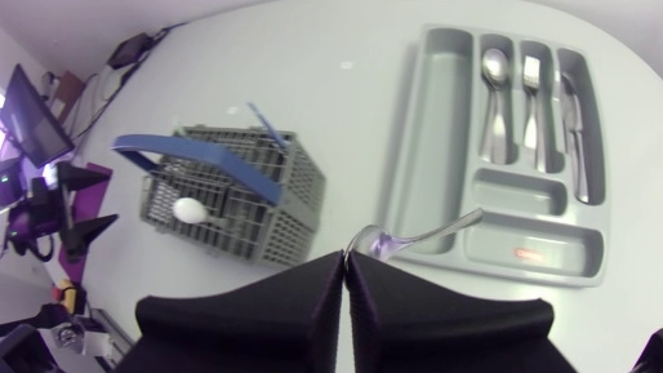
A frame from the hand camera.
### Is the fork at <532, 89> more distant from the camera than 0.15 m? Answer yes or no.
Yes.

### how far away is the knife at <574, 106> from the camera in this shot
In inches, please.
Maybe 12.8 in.

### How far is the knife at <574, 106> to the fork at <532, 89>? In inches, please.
Approximately 3.1 in.

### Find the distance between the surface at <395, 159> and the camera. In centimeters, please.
Its depth is about 39.5 cm.

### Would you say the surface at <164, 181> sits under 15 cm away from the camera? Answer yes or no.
No.

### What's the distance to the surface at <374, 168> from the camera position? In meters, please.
Maybe 0.400 m.

